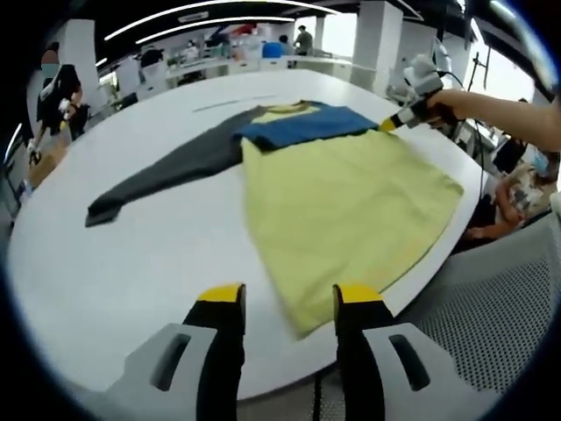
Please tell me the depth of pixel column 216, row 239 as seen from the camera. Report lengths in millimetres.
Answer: about 175 mm
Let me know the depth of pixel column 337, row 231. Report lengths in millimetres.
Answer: about 185 mm
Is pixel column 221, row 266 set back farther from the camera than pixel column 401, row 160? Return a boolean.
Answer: false
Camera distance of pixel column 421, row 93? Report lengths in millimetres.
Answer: about 230 mm
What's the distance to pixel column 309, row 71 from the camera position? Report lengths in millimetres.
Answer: about 944 mm
